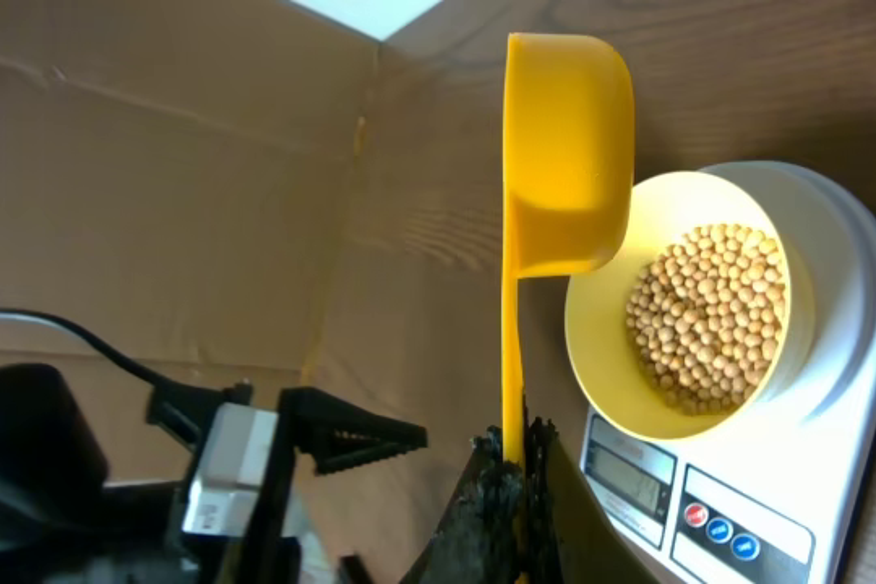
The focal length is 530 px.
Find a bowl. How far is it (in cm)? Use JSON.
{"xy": [683, 201], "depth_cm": 24.5}
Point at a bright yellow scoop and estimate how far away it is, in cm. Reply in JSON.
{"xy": [568, 122], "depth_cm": 11.3}
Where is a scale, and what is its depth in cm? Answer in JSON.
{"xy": [730, 502], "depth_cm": 25.5}
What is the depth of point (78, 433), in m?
0.234
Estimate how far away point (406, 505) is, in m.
0.569
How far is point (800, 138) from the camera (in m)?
0.277
